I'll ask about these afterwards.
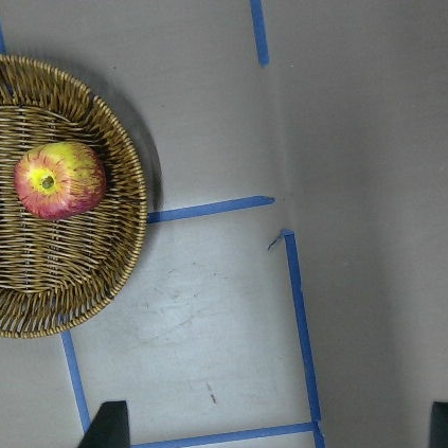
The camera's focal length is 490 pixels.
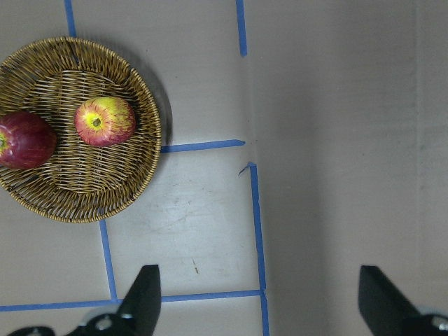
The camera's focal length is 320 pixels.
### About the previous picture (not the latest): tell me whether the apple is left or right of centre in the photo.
Left.

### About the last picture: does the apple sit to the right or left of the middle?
Left.

